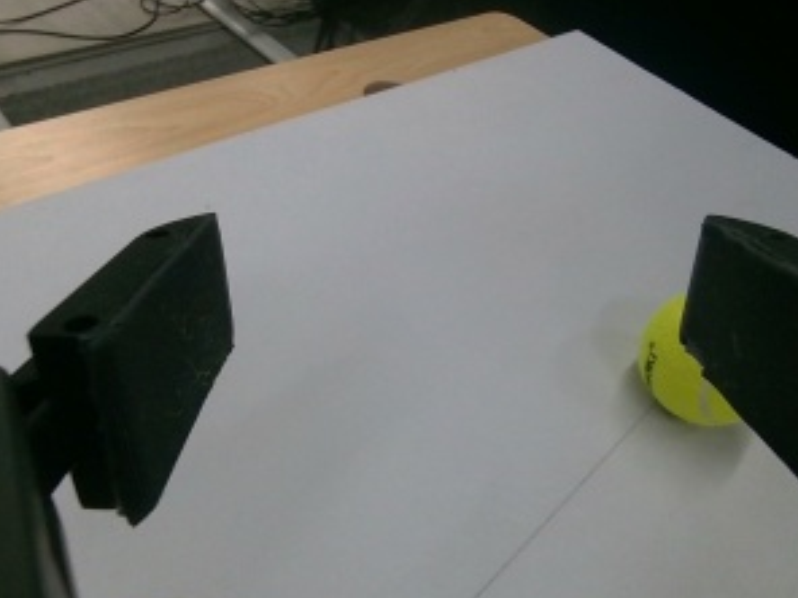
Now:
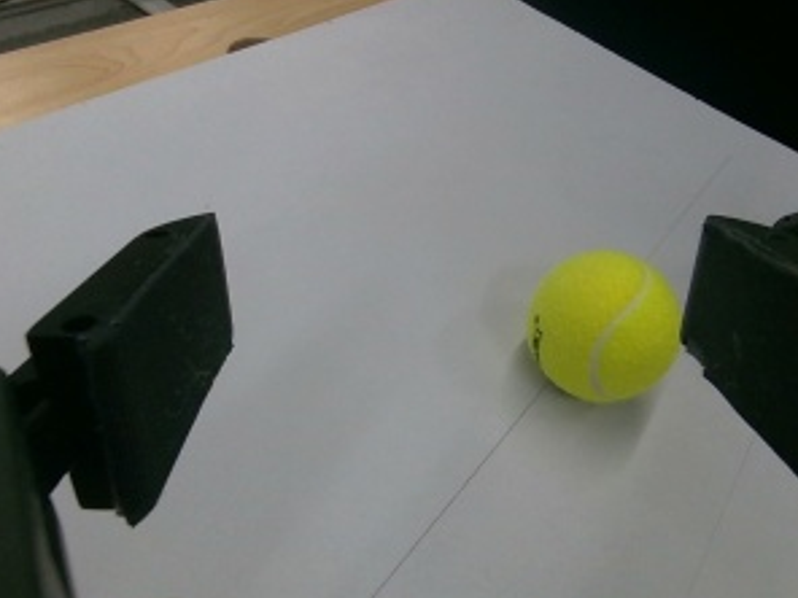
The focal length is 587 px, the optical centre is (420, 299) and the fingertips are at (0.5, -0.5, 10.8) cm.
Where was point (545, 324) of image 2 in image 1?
[660, 349]
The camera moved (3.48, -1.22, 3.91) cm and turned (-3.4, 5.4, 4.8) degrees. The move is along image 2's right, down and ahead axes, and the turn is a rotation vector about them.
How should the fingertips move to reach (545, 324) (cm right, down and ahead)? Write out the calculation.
In image 1: (660, 349)
Lens distortion: small
With the camera's turn undone = (660, 349) rotated by (3.4, -5.4, -4.8) degrees = (599, 296)
Parallax in x = 599 - 545 = 54 px
Pixels from centre = 599 - 420 = 179 px
Depth = (focal length * move right - pixels from centre * move ahead) / parallax = (587 * 3.48 - 179 * 3.91) / 54 = (2042.76 - 699.89) / 54 = 1342.87 / 54 = 24.9 cm
Right of the camera = (x - centre x) * depth / focal length = (545 - 420) * 24.9 / 587 = 5.3 cm
Down from the camera = (y - centre y) * depth / focal length = (324 - 299) * 24.9 / 587 = 1.1 cm
From the fingertips = (right, down, depth) - fingertips = (5.3, 1.1, 24.9) - (0.5, -0.5, 10.8) = (4.8, 1.6, 14.1) cm
If I closed now, would that point be between the fingertips? no
